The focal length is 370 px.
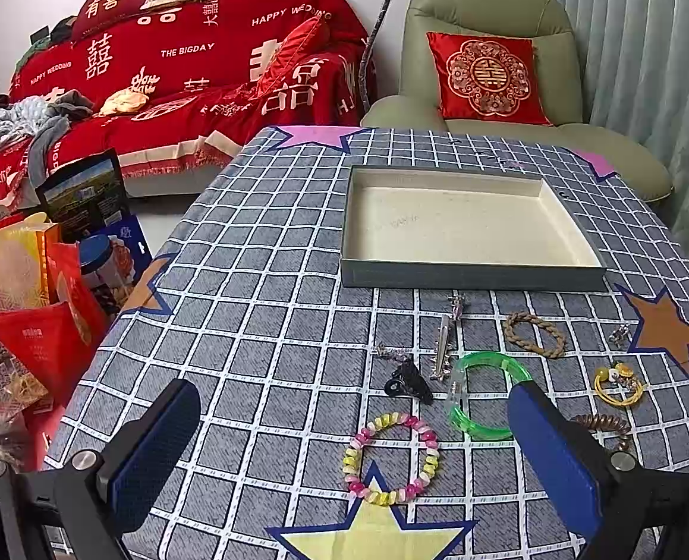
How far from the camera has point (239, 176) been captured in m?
0.56

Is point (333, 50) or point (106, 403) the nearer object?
point (106, 403)

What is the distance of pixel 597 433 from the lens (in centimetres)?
22.8

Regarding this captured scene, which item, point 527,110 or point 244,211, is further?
point 527,110

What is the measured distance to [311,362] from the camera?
0.985 feet

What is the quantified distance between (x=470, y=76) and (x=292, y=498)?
1.30m

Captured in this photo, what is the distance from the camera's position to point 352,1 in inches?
57.18

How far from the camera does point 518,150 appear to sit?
639 millimetres

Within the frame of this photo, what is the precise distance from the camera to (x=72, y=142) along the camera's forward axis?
1.22 metres

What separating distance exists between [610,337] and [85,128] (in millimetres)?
1884

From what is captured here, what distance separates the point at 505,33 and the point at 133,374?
5.212ft

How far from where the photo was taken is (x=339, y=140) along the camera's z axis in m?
0.66

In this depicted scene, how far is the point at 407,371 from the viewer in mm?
262

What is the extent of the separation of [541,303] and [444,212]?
0.587ft

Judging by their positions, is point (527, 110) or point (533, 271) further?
point (527, 110)

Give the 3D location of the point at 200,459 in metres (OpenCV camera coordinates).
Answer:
(-0.107, 0.132, 0.232)

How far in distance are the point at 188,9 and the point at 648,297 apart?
2.07 metres

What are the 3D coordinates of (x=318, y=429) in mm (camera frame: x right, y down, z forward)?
(-20, 110, 254)

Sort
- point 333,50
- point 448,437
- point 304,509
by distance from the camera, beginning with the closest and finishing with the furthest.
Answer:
point 304,509, point 448,437, point 333,50

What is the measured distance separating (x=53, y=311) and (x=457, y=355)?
0.46m

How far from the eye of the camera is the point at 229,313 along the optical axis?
0.34m

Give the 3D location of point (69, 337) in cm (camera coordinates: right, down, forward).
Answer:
(-35.3, 7.5, 36.9)

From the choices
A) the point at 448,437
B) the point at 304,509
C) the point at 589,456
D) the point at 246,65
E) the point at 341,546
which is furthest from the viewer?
the point at 246,65
